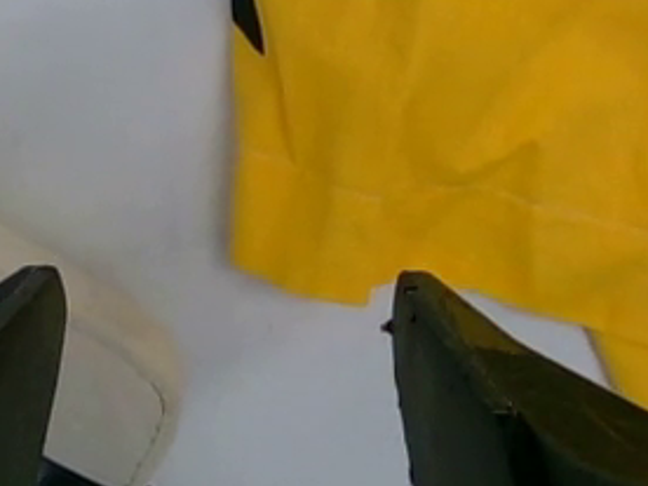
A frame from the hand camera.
What depth would a depth sensor at the camera report for point column 78, row 160, in centimeters? A rough figure will do. Just the number. 31
I'm wondering how far point column 78, row 160 is from point column 487, row 144. Report lengths in centimeters. A rough figure will do. Just the number. 14
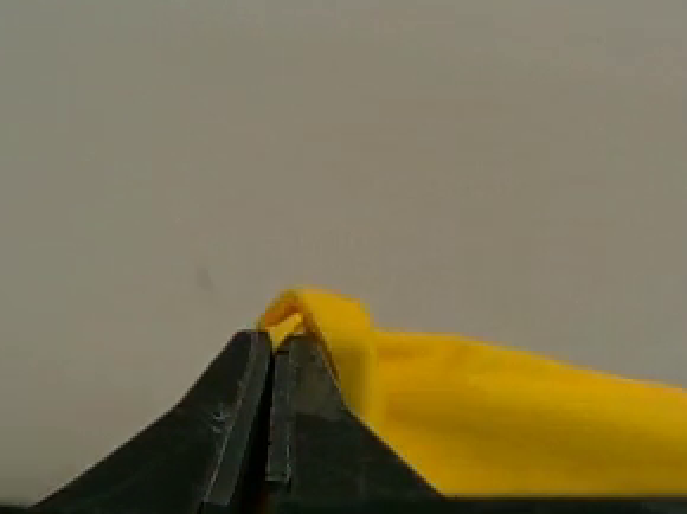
What depth would a depth sensor at the camera report for point column 1, row 325, in centimeters? A rough figure will do. Just the number. 46
I'm wondering how far point column 129, row 323 is from point column 628, row 3. Report lengths in centimeters. A rough figure will do. Just the number. 28
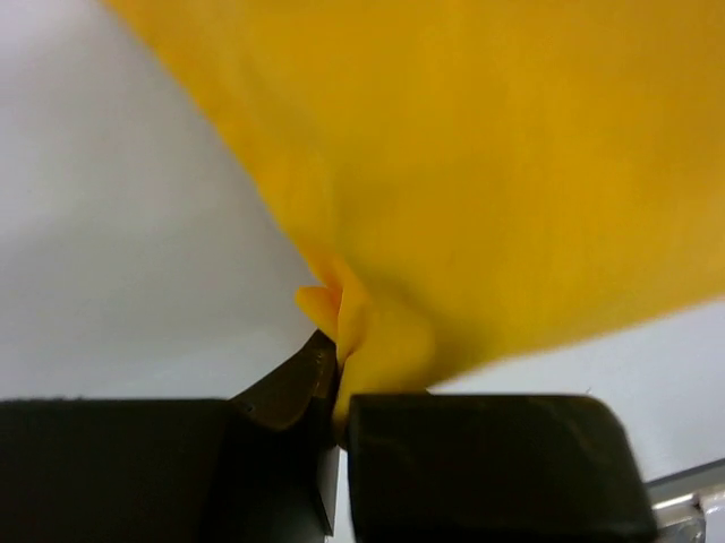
What depth would a depth sensor at the camera report for point column 684, row 326, in centimeters? A rough figure will do. Just the number. 18
I'm wondering how far point column 421, row 45 is from point column 656, row 281. Report lengths in centimeters. A rough figure will do. Just the number. 11
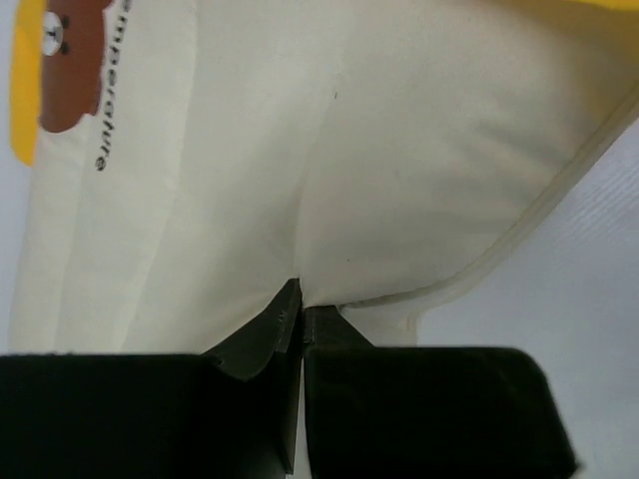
What depth would a depth sensor at the camera report for point column 330, row 136, in centimeters? A rough figure will do. Just the number. 18
I'm wondering how far point column 429, row 63 is from point column 232, row 198. Report lengths in centimeters. A rough figure will do. Just the number. 11
